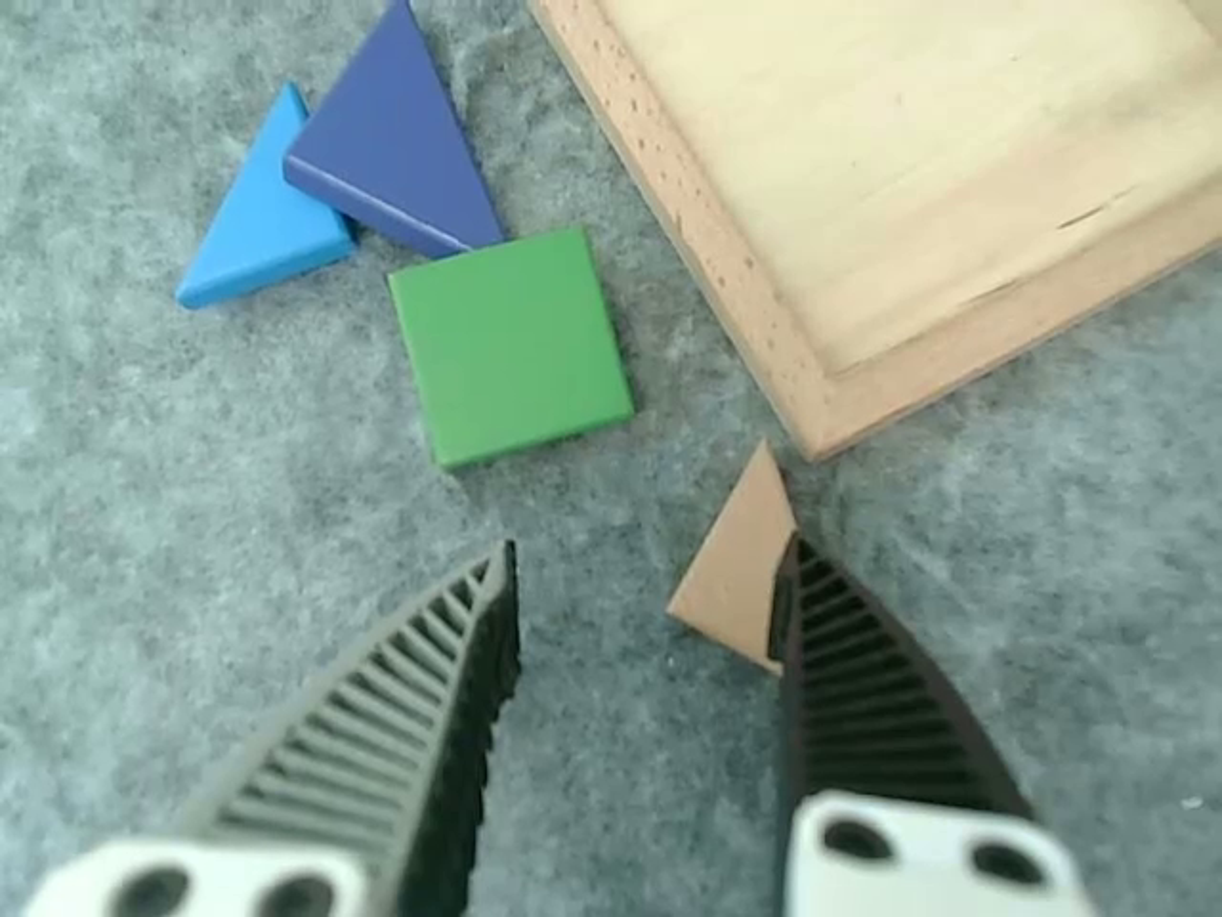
[request] Where along the depth axis is the dark blue triangle seen at x=392, y=144, counting from the camera (centimeters)?
[reply] 14.5 cm
[request] Find the true width of the green square. Report lengths in centimeters.
[reply] 3.0 cm
[request] depth of the tan triangle seen at x=739, y=562
Report lengths in centimeters.
[reply] 13.4 cm
